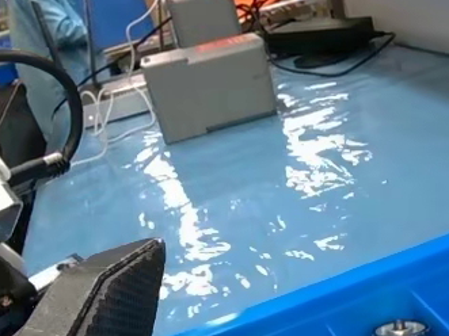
- need width of the grey box near (220, 69)
- 12.1 centimeters.
- Length of the grey box near (220, 69) (longest side)?
- 17.2 centimeters.
- What is the distance between the camera and the grey box near (220, 69)?
- 76.0 centimeters.
